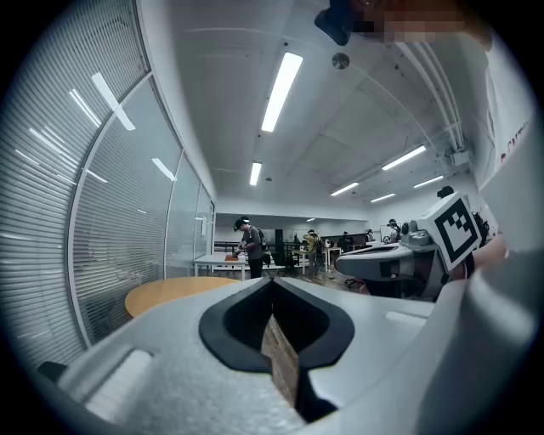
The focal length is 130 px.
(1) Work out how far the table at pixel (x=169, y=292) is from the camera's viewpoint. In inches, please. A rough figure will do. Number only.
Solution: 29
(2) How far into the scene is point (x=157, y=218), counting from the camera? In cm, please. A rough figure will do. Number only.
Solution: 110
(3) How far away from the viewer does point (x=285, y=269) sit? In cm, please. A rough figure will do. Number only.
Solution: 465
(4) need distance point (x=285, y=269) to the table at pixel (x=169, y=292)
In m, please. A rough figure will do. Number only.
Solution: 4.38
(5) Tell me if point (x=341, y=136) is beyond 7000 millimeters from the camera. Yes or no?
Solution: no
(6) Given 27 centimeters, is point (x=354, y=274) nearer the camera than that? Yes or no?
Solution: yes
